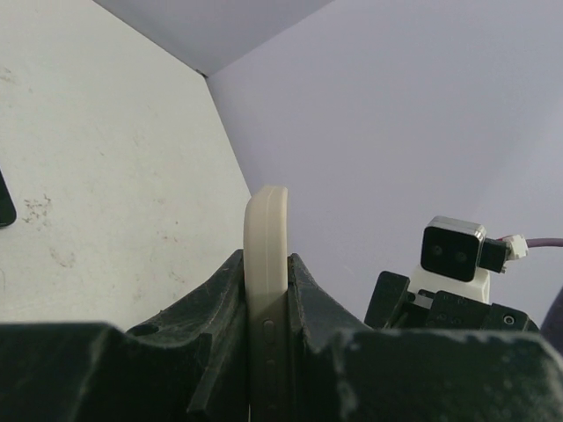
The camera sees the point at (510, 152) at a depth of 726 mm.
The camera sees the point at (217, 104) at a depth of 924 mm.
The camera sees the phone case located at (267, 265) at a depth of 106 mm.
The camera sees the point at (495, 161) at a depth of 733 mm.
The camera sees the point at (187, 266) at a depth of 502 mm.
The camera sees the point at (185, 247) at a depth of 515 mm.
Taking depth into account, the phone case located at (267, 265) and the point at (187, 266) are 418 mm apart.
